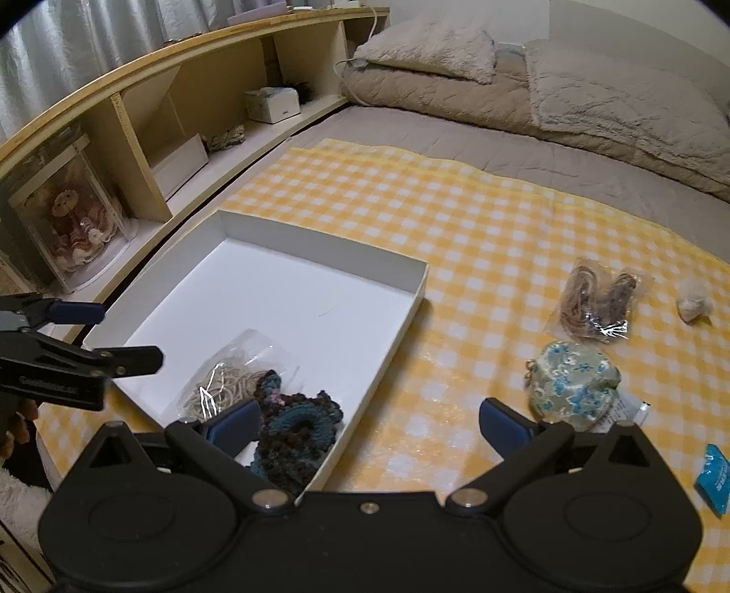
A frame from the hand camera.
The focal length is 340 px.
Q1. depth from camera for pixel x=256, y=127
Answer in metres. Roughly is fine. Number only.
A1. 0.74

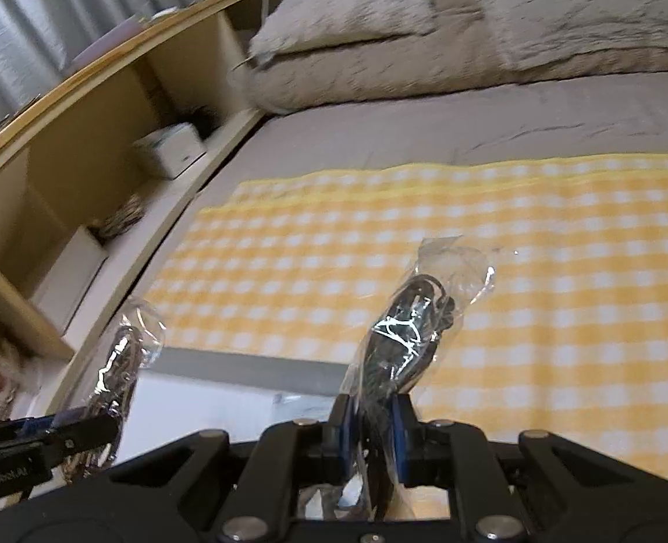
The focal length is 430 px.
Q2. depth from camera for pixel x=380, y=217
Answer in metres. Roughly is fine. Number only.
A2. 0.52

